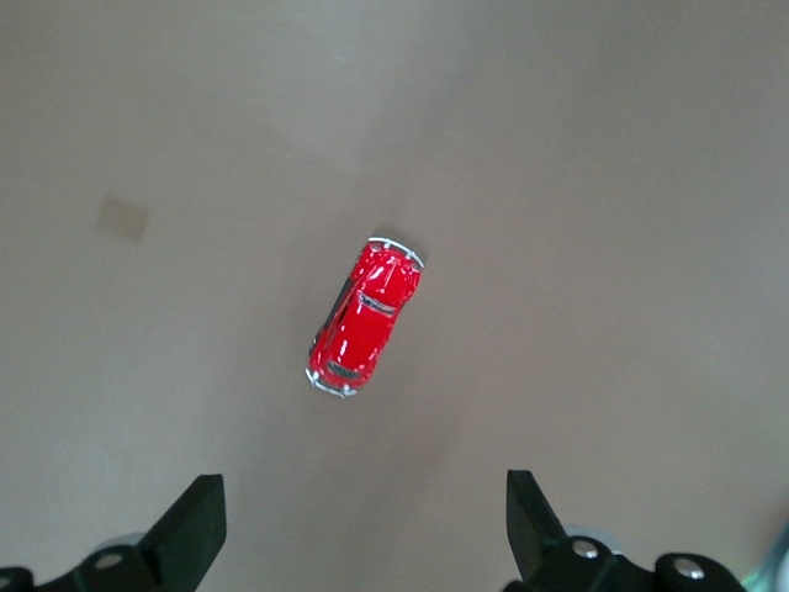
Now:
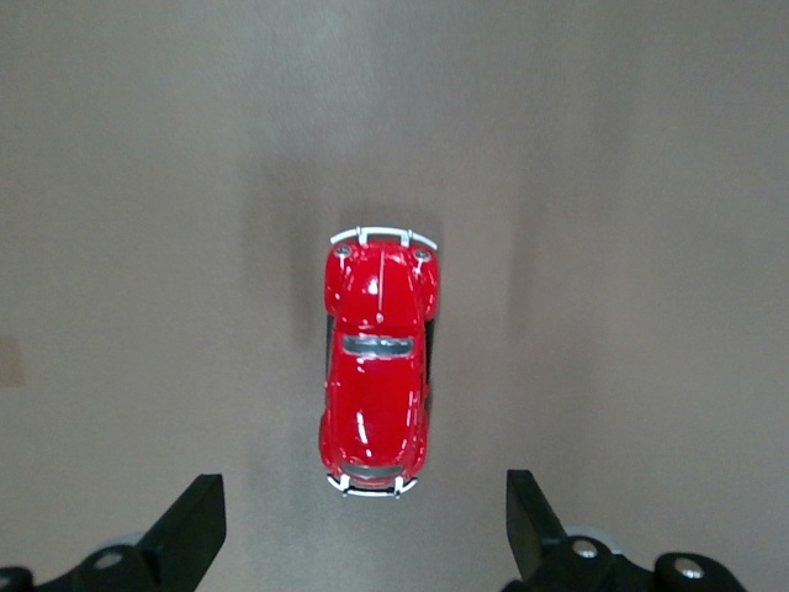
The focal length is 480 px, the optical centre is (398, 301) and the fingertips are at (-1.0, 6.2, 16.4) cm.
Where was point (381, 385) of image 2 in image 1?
[367, 327]
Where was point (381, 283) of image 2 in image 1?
[390, 273]
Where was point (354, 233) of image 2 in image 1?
[383, 240]
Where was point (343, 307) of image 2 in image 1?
[363, 277]
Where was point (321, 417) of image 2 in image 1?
[318, 330]
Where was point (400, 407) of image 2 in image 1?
[370, 345]
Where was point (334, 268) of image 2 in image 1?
[367, 255]
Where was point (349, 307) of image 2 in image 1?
[367, 279]
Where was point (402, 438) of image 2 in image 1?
[362, 363]
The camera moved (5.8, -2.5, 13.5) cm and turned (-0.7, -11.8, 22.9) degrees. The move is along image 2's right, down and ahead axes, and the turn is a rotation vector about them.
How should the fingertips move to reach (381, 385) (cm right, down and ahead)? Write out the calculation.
Match in image 1: (367, 327)
Lens distortion: small
Without the rotation = (367, 327) rotated by (0.7, 11.8, -22.9) degrees = (475, 312)
Shift in x = 475 - 381 = 94 px
Pixels from centre = 475 - 398 = 77 px
Depth = (focal length * move right - pixels from centre * move ahead) / shift = (480 * 5.8 - 77 * 13.5) / 94 = (2784 - 1039.5) / 94 = 1744.5 / 94 = 18.6 cm
Right of the camera = (x - centre x) * depth / focal length = (381 - 398) * 18.6 / 480 = -0.7 cm
Down from the camera = (y - centre y) * depth / focal length = (385 - 301) * 18.6 / 480 = 3.3 cm
Offset = (right, down, depth) - fingertips = (-0.7, 3.3, 18.6) - (-1.0, 6.2, 16.4) = (0.3, -2.9, 2.2) cm
Would the fingertips close on that exact spot? no
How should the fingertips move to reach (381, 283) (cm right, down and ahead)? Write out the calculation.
Match in image 1: (390, 273)
Lens distortion: small
Without the rotation = (390, 273) rotated by (0.7, 11.8, -22.9) degrees = (476, 252)
Shift in x = 476 - 381 = 95 px
Pixels from centre = 476 - 398 = 78 px
Depth = (focal length * move right - pixels from centre * move ahead) / shift = (480 * 5.8 - 78 * 13.5) / 95 = (2784 - 1053) / 95 = 1731 / 95 = 18.2 cm
Right of the camera = (x - centre x) * depth / focal length = (381 - 398) * 18.2 / 480 = -0.6 cm
Down from the camera = (y - centre y) * depth / focal length = (283 - 301) * 18.2 / 480 = -0.7 cm
Offset = (right, down, depth) - fingertips = (-0.6, -0.7, 18.2) - (-1.0, 6.2, 16.4) = (0.4, -6.9, 1.8) cm
Would the fingertips close on that exact spot? no
